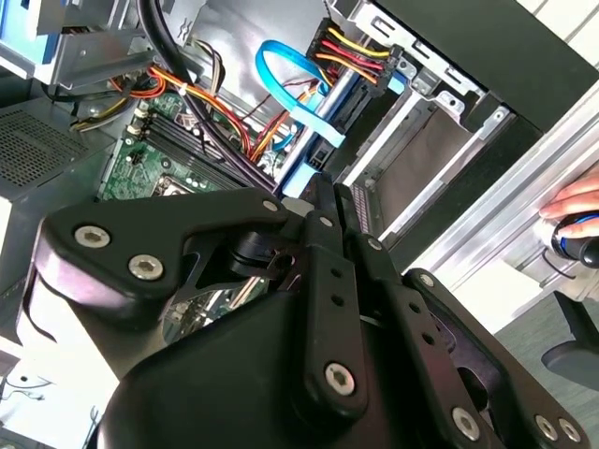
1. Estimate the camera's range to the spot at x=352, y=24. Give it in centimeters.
approximately 19.9 cm
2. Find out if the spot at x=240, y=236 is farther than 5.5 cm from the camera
yep
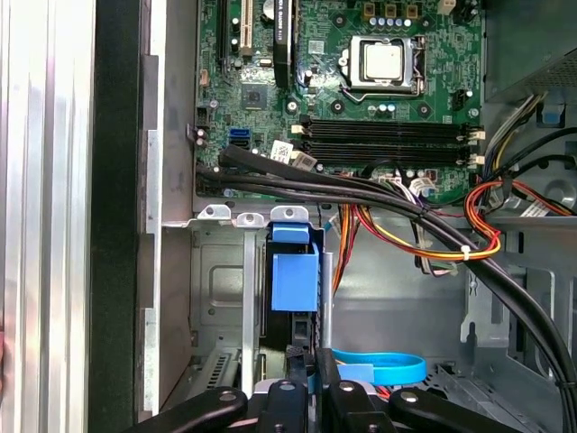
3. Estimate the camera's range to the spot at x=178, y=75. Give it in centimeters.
approximately 25.4 cm
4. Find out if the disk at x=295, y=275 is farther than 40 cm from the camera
nope
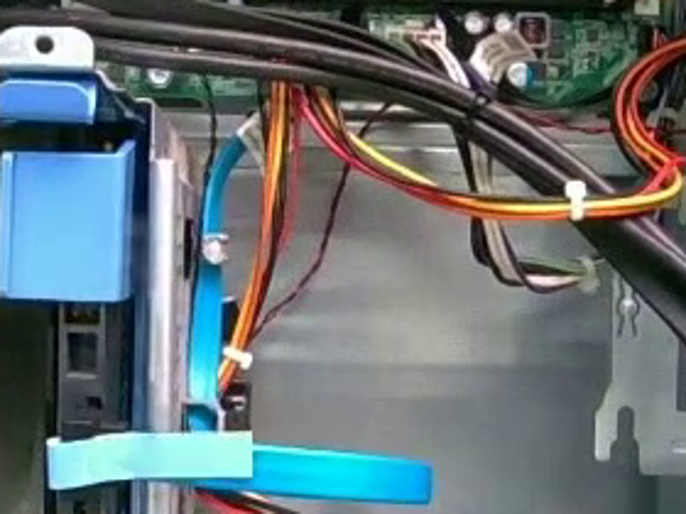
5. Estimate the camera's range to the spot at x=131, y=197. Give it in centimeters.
approximately 17.4 cm
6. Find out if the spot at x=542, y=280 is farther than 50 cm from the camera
nope
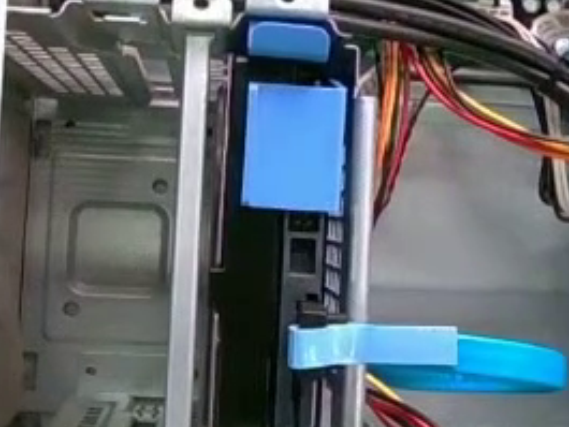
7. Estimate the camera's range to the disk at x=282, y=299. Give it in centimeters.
approximately 18.1 cm
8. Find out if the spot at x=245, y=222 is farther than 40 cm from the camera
nope
